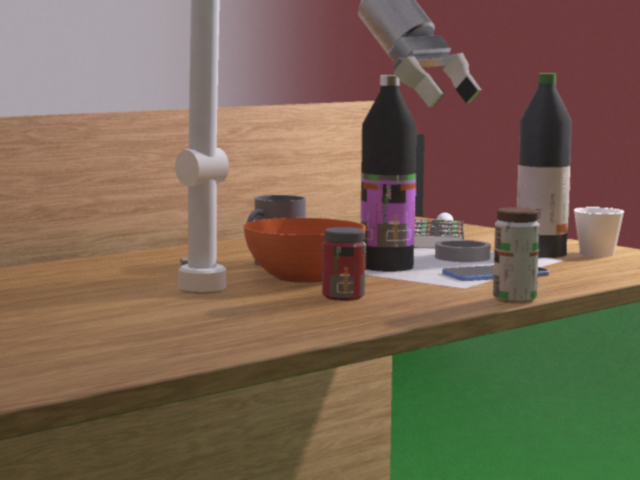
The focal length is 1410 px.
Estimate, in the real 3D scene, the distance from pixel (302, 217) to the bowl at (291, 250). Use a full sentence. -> The 3D distance between pixel (302, 217) and the bowl at (291, 250) comes to 0.20 metres.
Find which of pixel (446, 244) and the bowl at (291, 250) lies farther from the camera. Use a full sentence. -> Between pixel (446, 244) and the bowl at (291, 250), the object deeper in the scene is pixel (446, 244).
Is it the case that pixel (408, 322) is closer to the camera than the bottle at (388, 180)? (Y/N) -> Y
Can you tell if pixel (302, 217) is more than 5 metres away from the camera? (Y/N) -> N
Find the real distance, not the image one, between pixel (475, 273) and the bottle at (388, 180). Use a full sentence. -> The straight-line distance between pixel (475, 273) and the bottle at (388, 180) is 0.20 metres.
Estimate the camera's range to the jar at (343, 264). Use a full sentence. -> Seen from the camera, the jar at (343, 264) lies at a depth of 2.00 metres.
